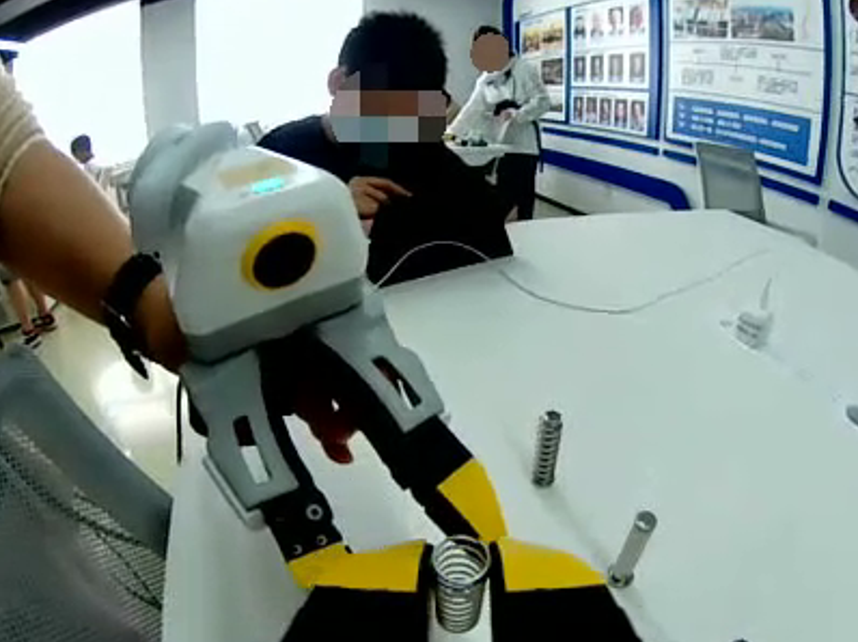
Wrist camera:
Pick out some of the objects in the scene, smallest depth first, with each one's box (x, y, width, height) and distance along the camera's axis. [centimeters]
- black wristwatch: [101, 252, 61, 125], 18.8 cm
- metal bolt: [608, 511, 50, 77], 21.4 cm
- white power adapter: [735, 280, 39, 69], 43.0 cm
- laptop: [362, 142, 151, 142], 62.4 cm
- gray mesh chair: [694, 142, 73, 82], 170.1 cm

